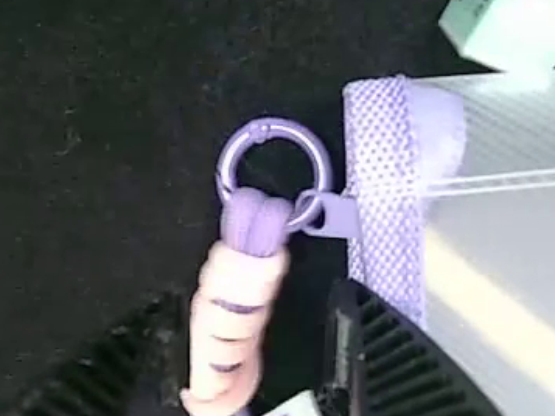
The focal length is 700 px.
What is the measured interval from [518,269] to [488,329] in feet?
0.053

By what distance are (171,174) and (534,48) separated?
75mm

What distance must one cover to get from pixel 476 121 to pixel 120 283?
0.283 ft

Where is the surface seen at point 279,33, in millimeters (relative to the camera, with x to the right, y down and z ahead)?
(0, -34, 138)

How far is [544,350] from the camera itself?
166mm

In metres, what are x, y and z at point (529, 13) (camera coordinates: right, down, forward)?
(0.042, -0.033, 0.123)

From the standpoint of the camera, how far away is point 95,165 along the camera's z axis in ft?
0.494

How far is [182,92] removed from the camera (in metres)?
0.143

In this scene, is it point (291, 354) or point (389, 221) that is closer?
point (389, 221)

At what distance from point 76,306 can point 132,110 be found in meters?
0.052

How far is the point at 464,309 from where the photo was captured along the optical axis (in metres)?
0.162

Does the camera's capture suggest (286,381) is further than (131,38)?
Yes

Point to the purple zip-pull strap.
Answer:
(237, 320)

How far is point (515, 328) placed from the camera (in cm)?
16.4

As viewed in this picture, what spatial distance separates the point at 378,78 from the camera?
14.2 cm

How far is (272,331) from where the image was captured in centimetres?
17.0

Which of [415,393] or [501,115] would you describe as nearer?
[415,393]

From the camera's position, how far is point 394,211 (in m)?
0.134
